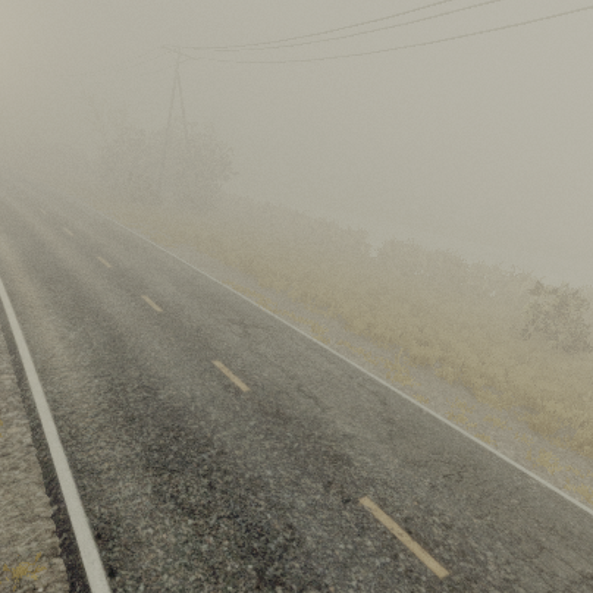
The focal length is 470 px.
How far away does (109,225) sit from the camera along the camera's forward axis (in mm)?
25877

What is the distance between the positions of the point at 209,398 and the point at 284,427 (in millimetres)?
1623

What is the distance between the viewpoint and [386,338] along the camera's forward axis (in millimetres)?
14666

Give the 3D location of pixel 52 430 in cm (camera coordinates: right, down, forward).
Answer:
(-390, 215, 731)

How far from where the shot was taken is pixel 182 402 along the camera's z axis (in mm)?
8603

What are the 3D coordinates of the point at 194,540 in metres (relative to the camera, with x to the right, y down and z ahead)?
(-1.25, 2.98, 5.57)

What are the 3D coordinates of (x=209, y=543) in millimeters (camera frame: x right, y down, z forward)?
(-1067, 3012, 5561)

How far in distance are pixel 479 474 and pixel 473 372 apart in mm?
4749

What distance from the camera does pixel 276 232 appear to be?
33.5 m

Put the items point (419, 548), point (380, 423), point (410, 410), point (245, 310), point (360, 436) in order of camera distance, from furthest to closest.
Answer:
point (245, 310)
point (410, 410)
point (380, 423)
point (360, 436)
point (419, 548)

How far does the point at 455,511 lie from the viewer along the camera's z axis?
271 inches

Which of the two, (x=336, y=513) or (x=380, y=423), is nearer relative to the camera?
(x=336, y=513)

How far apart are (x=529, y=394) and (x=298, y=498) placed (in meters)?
7.79

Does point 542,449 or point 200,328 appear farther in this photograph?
point 200,328

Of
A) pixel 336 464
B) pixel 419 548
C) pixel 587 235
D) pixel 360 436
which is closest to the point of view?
pixel 419 548

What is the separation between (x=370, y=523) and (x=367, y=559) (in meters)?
0.66

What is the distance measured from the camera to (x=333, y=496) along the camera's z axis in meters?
6.72

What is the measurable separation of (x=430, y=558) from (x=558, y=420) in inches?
285

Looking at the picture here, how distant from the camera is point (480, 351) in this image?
1480cm

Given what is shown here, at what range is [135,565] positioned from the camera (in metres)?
5.14

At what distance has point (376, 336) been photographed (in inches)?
587

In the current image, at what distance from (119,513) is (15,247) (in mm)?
15432

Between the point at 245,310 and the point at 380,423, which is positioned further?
the point at 245,310
